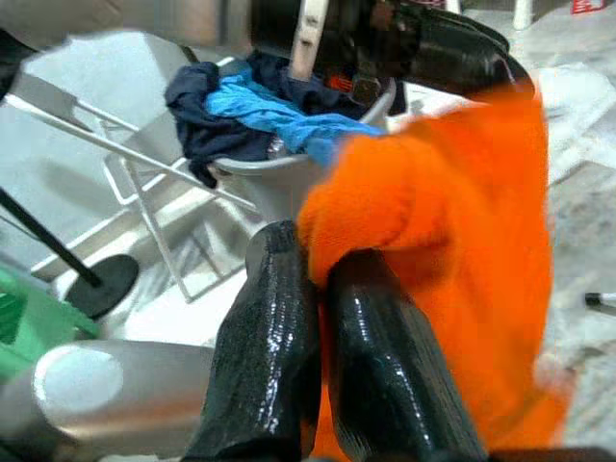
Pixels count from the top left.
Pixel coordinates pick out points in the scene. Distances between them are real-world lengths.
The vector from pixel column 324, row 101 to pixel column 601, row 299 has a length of 73.2cm.
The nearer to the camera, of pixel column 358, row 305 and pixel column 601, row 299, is pixel column 358, row 305.
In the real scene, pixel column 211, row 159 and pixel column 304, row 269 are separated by 63.2cm, point to point.
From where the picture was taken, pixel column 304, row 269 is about 6.8cm away.
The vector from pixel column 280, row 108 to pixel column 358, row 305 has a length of 59.9cm.
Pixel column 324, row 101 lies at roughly 62.6cm from the camera.
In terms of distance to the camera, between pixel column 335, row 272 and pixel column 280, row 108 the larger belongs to pixel column 280, row 108.
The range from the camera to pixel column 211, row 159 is 66.5cm.
